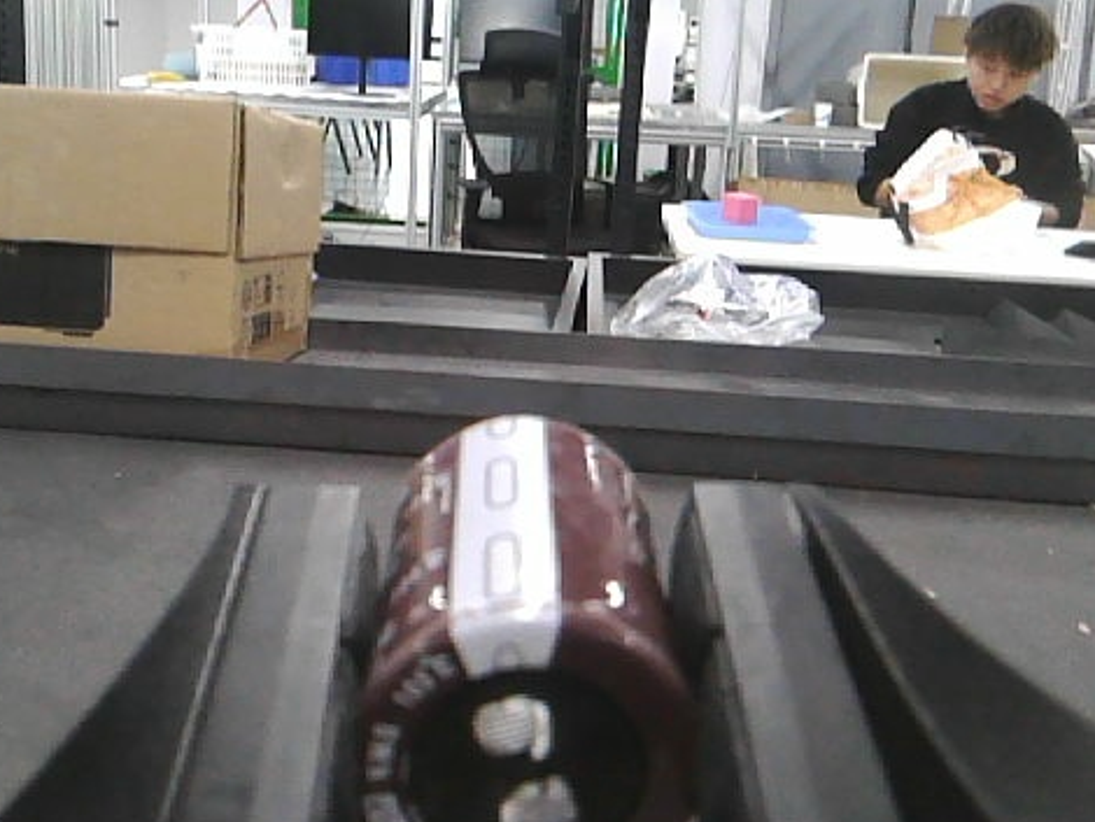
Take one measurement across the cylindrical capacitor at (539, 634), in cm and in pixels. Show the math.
True size ≈ 2.3 cm
Endpoints: (380, 634), (669, 634)
Apparent size = 669 - 380 = 289 px
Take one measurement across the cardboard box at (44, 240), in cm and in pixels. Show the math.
True size ≈ 21.3 cm
Endpoints: (39, 342), (53, 89)
Apparent size = sqrt((53 - 39)^2 + (342 - 89)^2) = 253 px
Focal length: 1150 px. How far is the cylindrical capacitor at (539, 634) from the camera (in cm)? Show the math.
Depth = focal length * true size / apparent size = 1150 * 2.3 / 289 = 9.2 cm
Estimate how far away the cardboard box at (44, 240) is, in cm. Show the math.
Depth = focal length * true size / apparent size = 1150 * 21.3 / 253 = 96.8 cm
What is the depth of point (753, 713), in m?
0.081
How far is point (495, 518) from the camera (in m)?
0.102
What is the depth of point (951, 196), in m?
1.970
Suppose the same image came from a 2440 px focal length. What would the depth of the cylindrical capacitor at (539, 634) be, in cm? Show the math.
Depth = focal length * true size / apparent size = 2440 * 2.3 / 289 = 19.4 cm
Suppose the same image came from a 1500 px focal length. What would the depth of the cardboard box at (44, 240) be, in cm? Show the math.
Depth = focal length * true size / apparent size = 1500 * 21.3 / 253 = 126.3 cm
